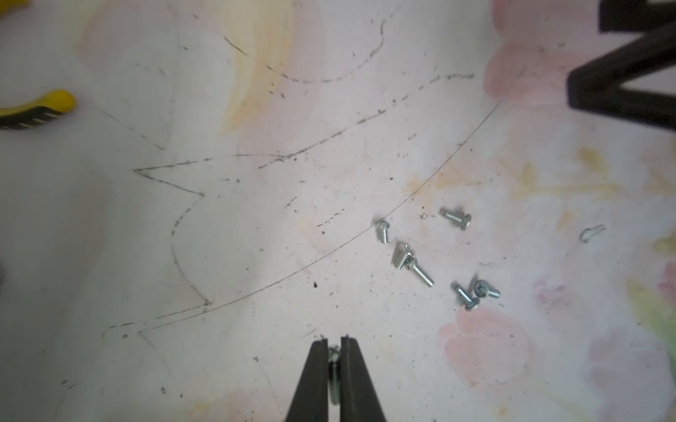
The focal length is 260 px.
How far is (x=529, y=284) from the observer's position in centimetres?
18.0

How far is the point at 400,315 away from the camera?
0.181 meters

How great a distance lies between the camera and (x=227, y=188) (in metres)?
0.174

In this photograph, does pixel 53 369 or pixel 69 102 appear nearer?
pixel 69 102

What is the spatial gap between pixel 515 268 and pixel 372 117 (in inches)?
5.43

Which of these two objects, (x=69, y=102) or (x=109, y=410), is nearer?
(x=69, y=102)

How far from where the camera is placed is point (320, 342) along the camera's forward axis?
0.092 meters

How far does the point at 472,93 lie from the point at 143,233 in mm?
239

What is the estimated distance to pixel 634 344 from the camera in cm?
18.3

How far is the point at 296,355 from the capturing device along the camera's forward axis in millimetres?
183

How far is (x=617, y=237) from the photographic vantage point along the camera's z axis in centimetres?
17.7

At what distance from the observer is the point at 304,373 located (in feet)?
0.251

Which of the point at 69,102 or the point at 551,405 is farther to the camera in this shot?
the point at 551,405

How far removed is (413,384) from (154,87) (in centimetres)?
26.2

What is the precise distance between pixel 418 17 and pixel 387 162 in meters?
0.088

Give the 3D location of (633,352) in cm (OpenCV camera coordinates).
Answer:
(20.7, 9.4, 18.4)

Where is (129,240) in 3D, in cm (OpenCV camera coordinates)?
(-14.5, 1.9, 17.6)

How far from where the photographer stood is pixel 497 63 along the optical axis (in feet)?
0.551

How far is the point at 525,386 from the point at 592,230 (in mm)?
112

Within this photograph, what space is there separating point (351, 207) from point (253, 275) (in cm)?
8.1

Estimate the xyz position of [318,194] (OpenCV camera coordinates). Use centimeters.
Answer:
(-1.3, -1.1, 17.4)
